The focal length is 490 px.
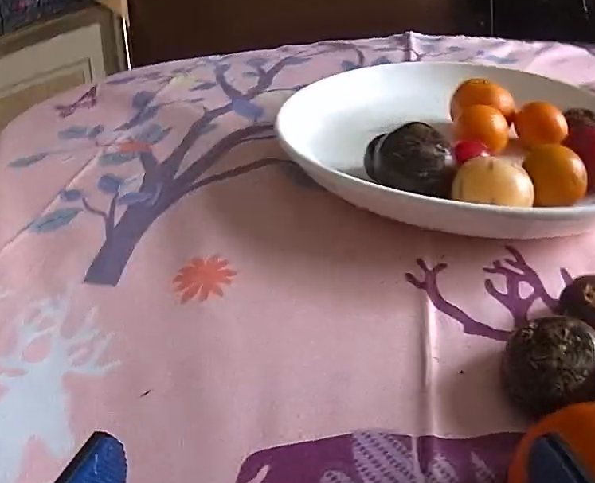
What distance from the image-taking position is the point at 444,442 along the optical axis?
15.3cm

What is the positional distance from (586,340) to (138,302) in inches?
7.77

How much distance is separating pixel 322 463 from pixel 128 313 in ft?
0.397

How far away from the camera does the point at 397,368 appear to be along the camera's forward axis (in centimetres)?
18.1

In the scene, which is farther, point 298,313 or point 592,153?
point 592,153

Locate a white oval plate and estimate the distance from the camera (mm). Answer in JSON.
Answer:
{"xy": [331, 129], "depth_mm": 341}

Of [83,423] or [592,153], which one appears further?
[592,153]

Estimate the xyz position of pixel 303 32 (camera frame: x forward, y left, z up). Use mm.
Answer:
(1096, -10, 501)

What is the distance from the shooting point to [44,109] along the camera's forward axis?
0.543m

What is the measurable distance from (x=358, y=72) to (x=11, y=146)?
1.139ft

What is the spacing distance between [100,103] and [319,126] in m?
0.303

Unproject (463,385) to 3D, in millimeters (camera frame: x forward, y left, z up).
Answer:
(171, -63, -53)

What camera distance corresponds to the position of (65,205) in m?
0.319

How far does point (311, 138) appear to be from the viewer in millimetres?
317

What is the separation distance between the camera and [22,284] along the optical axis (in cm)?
24.9

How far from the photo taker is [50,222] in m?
0.303

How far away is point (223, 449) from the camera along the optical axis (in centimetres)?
16.0

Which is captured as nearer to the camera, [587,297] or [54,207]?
[587,297]
